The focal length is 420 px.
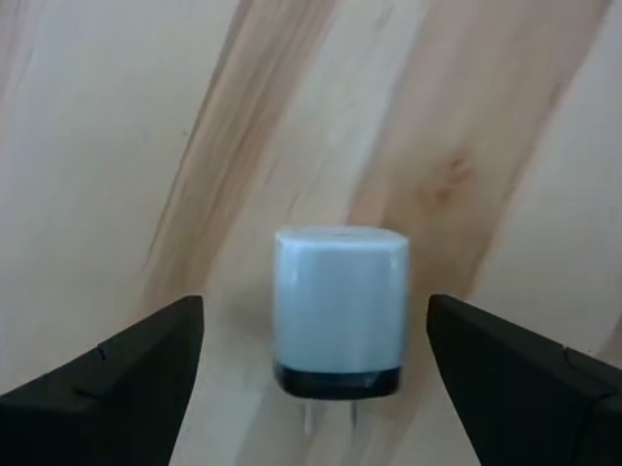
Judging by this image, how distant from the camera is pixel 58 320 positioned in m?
0.107

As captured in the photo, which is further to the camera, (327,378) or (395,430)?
(395,430)

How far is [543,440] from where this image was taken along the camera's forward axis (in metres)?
0.069

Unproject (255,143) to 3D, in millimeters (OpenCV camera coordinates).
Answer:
(-14, -23, 107)

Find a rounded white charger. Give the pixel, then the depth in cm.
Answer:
(338,311), 8.5 cm

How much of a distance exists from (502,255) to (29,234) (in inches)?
5.00

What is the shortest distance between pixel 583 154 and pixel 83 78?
0.132 meters

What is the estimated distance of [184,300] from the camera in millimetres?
98

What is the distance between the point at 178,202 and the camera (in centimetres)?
10.7

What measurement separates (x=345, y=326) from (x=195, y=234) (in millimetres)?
48

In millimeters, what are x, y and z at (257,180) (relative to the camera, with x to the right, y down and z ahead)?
(-14, -14, 109)

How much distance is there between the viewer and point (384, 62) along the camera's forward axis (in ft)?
0.354

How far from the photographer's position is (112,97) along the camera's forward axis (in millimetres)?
101

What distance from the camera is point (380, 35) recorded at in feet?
0.351

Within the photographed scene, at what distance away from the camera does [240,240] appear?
0.110 metres

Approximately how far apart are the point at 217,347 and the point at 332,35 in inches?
3.43

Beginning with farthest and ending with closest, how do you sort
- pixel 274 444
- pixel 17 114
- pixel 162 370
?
pixel 274 444
pixel 17 114
pixel 162 370

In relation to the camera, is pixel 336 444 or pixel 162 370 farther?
pixel 336 444
